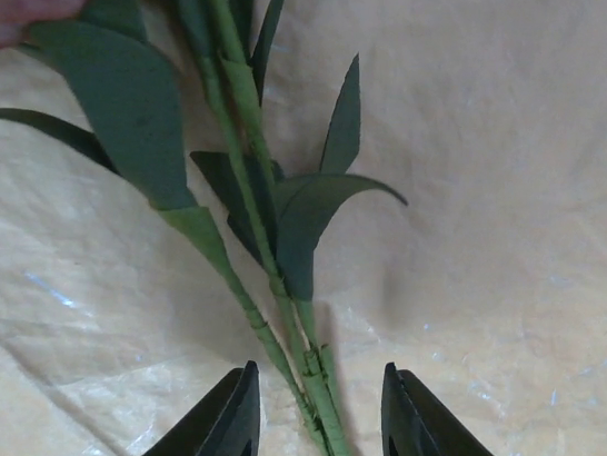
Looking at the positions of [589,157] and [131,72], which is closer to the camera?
[131,72]

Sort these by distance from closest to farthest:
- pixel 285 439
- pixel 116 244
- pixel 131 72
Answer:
pixel 131 72 → pixel 116 244 → pixel 285 439

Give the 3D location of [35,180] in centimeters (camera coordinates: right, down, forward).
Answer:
(-4.8, -0.8, 8.0)

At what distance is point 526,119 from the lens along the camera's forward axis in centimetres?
9.7

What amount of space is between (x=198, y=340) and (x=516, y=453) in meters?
0.11

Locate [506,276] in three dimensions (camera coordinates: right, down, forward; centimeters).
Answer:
(5.2, 1.2, 11.0)

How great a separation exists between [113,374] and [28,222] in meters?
0.04

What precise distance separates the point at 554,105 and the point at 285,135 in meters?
0.06

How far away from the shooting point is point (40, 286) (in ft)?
0.28

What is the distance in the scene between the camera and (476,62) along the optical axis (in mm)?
90

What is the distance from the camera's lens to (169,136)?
0.229ft

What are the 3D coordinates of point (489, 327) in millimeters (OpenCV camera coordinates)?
(50, 27, 114)

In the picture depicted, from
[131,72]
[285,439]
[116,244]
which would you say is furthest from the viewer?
[285,439]

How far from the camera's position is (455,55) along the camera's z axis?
8.9 cm

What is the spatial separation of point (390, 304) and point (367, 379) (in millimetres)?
22

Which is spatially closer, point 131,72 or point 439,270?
point 131,72

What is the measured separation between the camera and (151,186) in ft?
0.24

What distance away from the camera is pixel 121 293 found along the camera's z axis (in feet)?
0.30

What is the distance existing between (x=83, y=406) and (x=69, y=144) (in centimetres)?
5.8

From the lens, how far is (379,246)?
10.0 cm

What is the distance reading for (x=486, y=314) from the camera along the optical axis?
4.41 inches

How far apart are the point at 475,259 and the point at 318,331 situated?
4.2 cm

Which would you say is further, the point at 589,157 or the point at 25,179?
the point at 589,157
